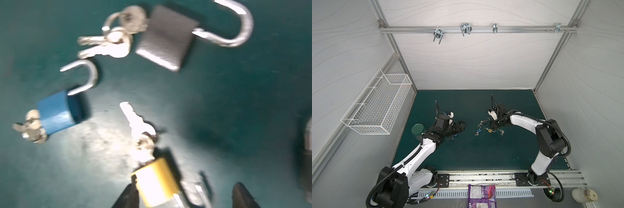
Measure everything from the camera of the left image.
- Please report the distance between the fingertips and the small blue padlock at (61, 111). Use mm. No need to be exact. Don't use digits.
- ninety-nine millimetres
- Please report the distance between the fingertips and the gold padlock at (156, 182). Use mm. No need to be exact. Don't use digits.
- thirty-eight millimetres
- Please report the distance between the fingertips and the grey padlock at (166, 36). Use mm. No need to be exact. Don't use digits.
- eighty-one millimetres
